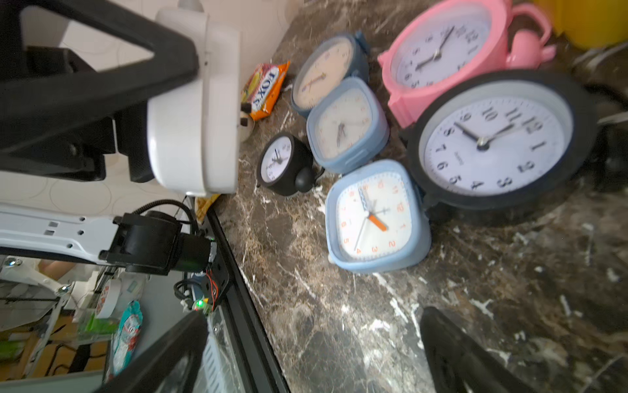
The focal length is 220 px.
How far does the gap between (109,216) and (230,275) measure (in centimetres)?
19.0

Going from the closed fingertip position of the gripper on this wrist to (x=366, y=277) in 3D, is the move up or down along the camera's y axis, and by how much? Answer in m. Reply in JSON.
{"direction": "down", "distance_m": 0.026}

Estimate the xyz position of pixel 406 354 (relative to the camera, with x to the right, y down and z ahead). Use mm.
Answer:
(76, 120, 177)

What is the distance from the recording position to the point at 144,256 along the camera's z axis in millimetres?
320

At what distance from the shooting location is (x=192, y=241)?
1.275ft

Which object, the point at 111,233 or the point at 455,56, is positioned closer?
the point at 455,56

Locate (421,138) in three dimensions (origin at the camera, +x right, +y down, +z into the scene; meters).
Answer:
(0.093, -0.045, 0.188)

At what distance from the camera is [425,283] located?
18.5 cm

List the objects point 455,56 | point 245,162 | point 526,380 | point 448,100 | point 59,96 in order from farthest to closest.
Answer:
1. point 245,162
2. point 455,56
3. point 448,100
4. point 526,380
5. point 59,96

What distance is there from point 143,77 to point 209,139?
0.032 metres

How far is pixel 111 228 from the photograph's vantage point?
311 mm

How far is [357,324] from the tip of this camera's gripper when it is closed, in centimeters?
13.9

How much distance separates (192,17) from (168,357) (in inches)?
5.20

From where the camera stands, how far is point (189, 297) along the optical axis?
397mm

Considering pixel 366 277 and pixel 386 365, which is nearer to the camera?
pixel 386 365

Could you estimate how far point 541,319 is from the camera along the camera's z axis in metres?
0.138

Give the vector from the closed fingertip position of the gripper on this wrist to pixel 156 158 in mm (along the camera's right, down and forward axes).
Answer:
(-74, -66, 7)

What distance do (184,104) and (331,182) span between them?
213mm

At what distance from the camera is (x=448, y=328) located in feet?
0.257

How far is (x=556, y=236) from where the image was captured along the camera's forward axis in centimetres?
14.5

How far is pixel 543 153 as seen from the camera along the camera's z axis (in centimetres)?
14.3

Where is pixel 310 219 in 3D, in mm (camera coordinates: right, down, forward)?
(-3, 31, 297)

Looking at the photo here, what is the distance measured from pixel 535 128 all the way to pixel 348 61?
21.5cm

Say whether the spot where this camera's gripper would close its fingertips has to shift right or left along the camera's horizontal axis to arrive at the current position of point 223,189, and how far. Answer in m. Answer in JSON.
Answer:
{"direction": "left", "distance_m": 0.048}

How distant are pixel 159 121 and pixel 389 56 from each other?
0.240 meters

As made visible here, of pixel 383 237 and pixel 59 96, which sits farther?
pixel 383 237

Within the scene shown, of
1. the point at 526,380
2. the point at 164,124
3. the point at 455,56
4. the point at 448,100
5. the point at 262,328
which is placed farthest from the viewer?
the point at 262,328
